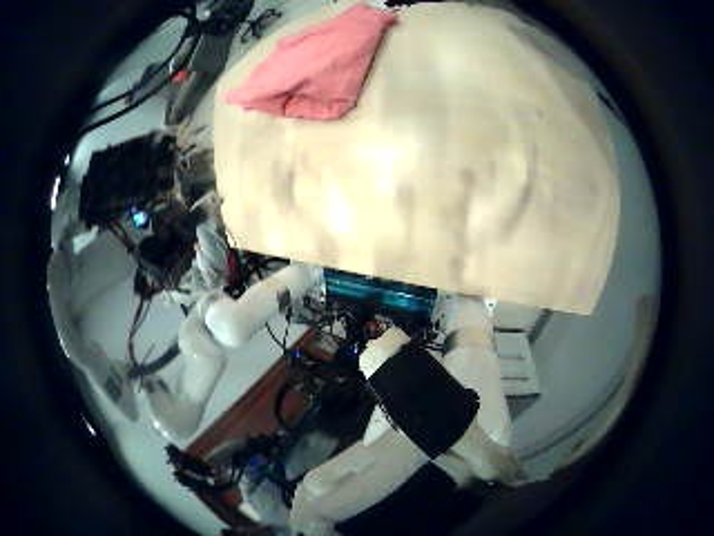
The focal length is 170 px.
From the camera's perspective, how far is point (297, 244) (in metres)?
0.443

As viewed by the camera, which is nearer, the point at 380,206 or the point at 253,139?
the point at 380,206

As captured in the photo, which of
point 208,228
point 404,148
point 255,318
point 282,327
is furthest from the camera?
point 282,327

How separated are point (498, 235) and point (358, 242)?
0.265 m

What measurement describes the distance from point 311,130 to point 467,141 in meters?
0.300

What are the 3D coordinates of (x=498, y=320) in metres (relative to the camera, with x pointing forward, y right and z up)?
(0.854, 0.979, -0.379)

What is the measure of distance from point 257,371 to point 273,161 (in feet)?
5.487

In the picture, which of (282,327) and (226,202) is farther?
(282,327)

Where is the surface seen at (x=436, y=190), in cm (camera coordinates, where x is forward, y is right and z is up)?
(24.4, 13.8, 11.9)

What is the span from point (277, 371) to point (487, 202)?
5.885 feet

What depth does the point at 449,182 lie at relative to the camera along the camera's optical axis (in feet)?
0.748

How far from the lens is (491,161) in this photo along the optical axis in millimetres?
181

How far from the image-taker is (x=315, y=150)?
12.20 inches

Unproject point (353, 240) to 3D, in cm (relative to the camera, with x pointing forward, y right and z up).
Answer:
(35.7, 0.4, 5.0)

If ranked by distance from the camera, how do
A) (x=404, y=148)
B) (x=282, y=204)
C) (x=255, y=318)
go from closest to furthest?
(x=404, y=148), (x=255, y=318), (x=282, y=204)

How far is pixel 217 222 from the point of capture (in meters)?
1.087

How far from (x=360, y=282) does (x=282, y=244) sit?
0.254m

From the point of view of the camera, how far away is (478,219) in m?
0.228

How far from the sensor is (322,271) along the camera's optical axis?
49.9 centimetres

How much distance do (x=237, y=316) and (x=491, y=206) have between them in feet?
1.677

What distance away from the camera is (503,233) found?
0.213 metres

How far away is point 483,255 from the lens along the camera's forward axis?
24.4 cm

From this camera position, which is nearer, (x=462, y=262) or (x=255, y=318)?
(x=462, y=262)
